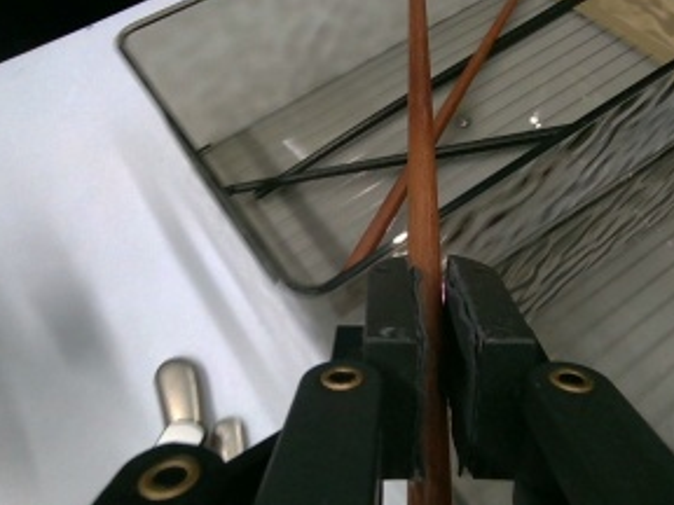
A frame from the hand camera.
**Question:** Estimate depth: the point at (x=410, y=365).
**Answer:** Estimated at 7.1 centimetres.

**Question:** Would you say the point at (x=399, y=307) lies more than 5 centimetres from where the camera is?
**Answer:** Yes.

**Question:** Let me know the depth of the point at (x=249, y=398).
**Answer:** Around 21.1 centimetres.

